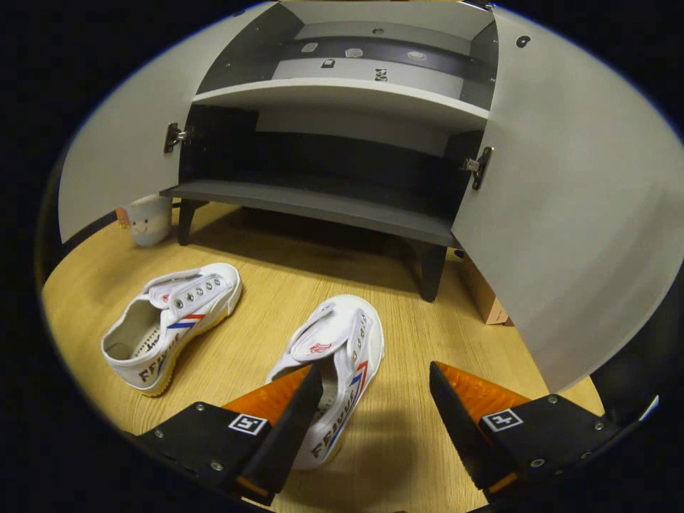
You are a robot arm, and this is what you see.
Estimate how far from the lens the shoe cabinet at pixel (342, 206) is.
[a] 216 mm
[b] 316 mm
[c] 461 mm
b

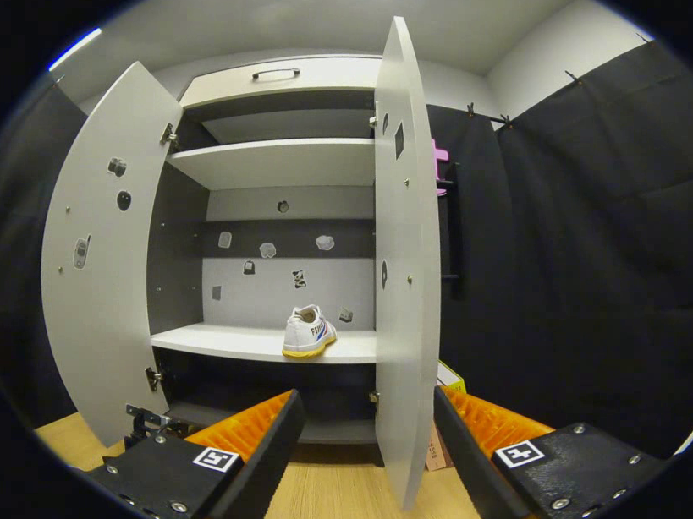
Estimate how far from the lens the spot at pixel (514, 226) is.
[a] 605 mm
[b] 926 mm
b

